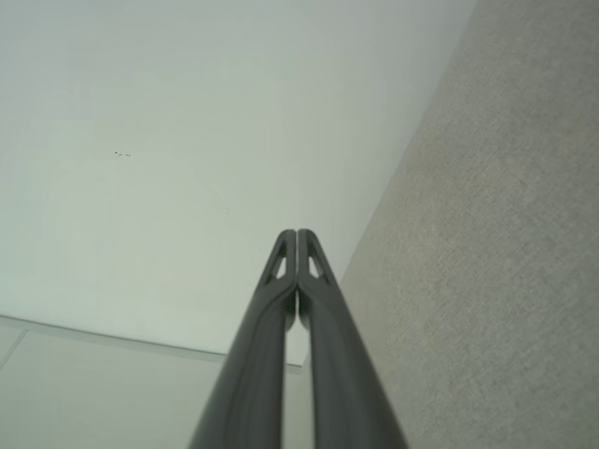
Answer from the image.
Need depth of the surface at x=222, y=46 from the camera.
about 53.2 centimeters
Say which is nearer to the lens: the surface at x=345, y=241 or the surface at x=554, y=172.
the surface at x=554, y=172
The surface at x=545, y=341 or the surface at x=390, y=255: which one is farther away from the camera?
the surface at x=390, y=255
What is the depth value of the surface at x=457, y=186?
about 25.7 centimeters
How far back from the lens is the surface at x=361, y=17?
about 50.0 centimeters
